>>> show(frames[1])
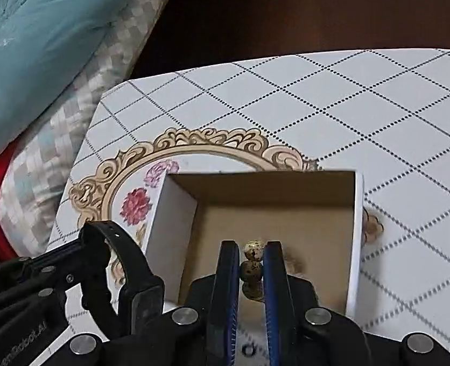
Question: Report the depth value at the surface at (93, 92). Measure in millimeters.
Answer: ~565 millimetres

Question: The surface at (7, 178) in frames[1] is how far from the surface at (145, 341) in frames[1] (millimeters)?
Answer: ~543 millimetres

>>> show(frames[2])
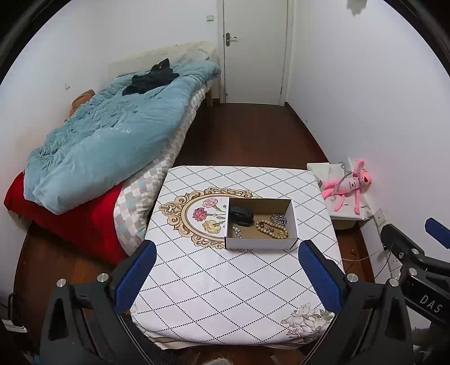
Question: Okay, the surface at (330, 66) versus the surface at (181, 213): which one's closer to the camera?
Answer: the surface at (181, 213)

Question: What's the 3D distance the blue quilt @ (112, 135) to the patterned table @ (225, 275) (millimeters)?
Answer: ~589 millimetres

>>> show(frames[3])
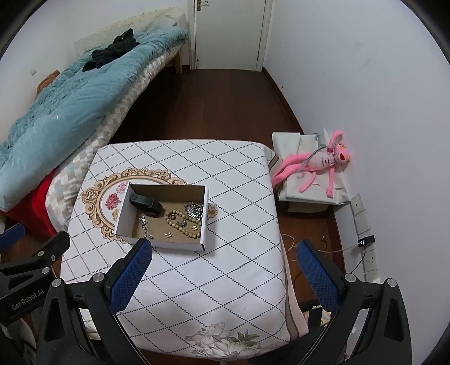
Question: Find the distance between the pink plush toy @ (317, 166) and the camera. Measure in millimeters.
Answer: ~752 millimetres

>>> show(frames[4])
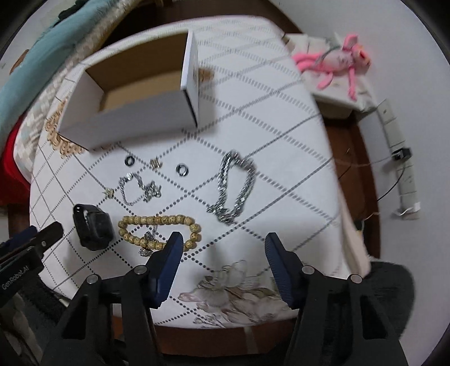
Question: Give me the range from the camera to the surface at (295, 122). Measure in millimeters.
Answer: ~191 millimetres

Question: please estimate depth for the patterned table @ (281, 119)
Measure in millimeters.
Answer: ~193 millimetres

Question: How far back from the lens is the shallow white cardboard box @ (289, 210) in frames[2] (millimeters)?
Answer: ~458 millimetres

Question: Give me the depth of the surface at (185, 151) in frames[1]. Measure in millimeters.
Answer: ~409 millimetres

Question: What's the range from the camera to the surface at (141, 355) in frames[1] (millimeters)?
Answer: ~64 millimetres

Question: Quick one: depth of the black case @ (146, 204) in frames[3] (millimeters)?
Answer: ~343 millimetres

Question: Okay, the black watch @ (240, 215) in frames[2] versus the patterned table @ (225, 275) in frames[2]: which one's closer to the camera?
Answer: the patterned table

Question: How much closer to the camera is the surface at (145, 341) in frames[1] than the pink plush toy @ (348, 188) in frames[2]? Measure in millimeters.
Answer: 753 millimetres

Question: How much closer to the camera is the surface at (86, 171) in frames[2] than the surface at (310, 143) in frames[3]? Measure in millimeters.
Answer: 443 millimetres

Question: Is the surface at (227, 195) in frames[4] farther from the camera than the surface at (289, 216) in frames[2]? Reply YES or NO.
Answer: NO

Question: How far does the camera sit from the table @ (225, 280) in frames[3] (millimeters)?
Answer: ~318 millimetres

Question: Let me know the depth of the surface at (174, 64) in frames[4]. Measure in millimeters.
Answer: ~199 millimetres

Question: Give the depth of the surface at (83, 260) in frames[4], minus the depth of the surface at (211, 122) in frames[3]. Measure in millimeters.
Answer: -1069 millimetres

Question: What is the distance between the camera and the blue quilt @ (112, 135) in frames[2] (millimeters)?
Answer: ~502 millimetres

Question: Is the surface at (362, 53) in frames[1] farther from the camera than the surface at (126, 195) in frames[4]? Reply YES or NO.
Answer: YES

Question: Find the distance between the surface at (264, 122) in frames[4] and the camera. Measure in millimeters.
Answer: ~193 millimetres

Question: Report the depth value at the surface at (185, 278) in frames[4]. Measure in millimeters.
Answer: ~170 millimetres

